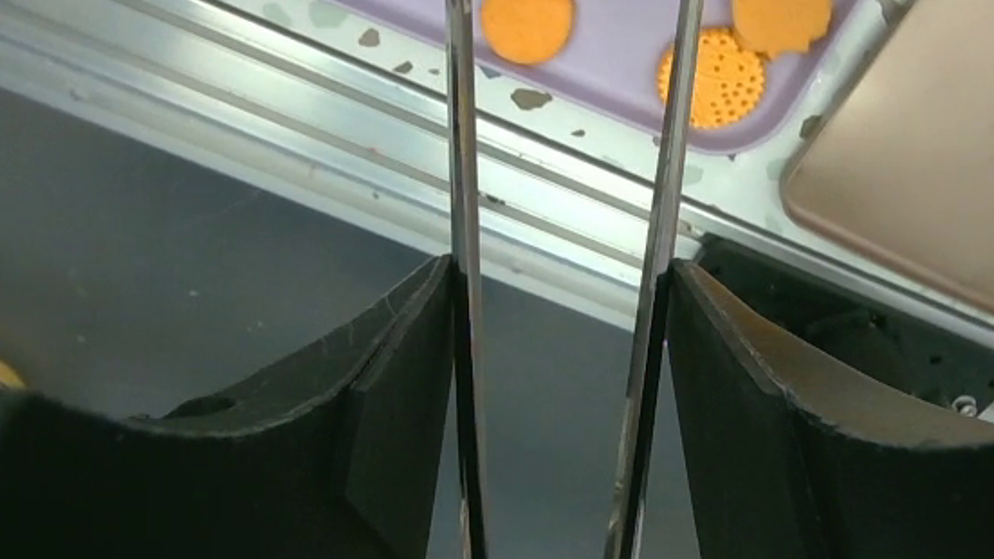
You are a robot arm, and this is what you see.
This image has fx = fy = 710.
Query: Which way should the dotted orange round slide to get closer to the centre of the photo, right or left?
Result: left
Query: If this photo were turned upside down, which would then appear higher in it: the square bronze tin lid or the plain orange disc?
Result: the square bronze tin lid
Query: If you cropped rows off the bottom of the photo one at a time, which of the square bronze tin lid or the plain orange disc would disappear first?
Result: the square bronze tin lid
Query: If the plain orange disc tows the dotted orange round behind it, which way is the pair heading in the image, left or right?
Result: left
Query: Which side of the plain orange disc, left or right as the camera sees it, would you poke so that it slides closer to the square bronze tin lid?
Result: left
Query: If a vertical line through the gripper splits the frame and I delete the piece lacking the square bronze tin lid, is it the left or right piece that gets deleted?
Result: left
